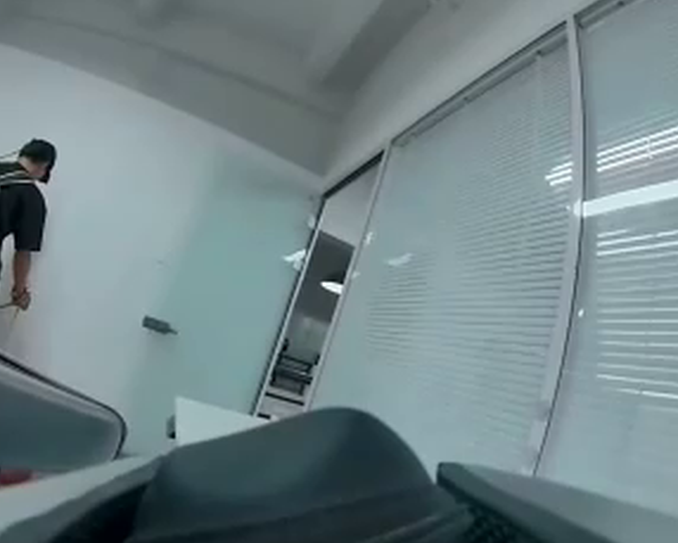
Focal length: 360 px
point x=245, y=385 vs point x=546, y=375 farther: point x=245, y=385
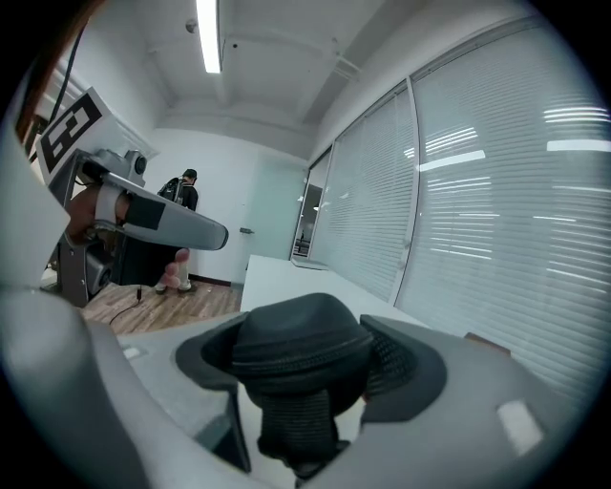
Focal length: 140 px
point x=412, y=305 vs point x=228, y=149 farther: point x=228, y=149
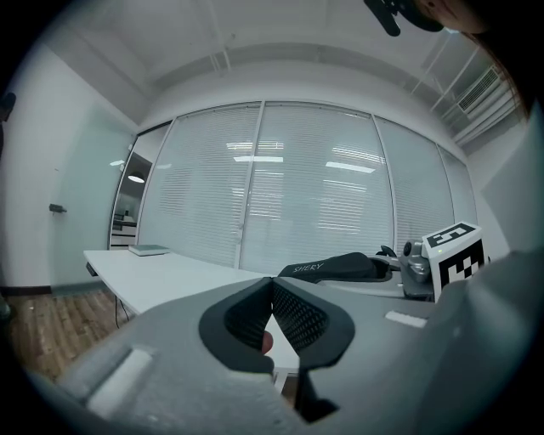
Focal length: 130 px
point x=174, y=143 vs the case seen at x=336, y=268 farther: point x=174, y=143
